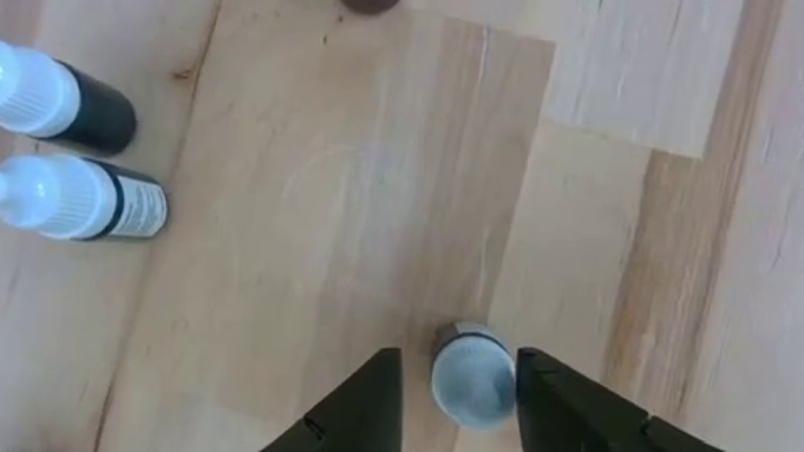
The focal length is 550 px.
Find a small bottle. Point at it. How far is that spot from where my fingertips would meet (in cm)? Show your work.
Where the fingertips would meet: at (469, 379), depth ≈ 10.9 cm
Small bottle: at (64, 196), depth ≈ 10.6 cm
Ahead = object depth - fingertip depth = 10.6 - 10.9 = -0.3 cm
Right of the fingertips ≈ -8.0 cm
Down from the fingertips ≈ -3.6 cm
Total distance = √(ahead² + right² + down²) = √((-0.3)² + (-8.0)² + (-3.6)²) = 8.8 cm
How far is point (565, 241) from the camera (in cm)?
14.2
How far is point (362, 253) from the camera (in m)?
0.143
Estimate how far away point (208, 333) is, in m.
0.145
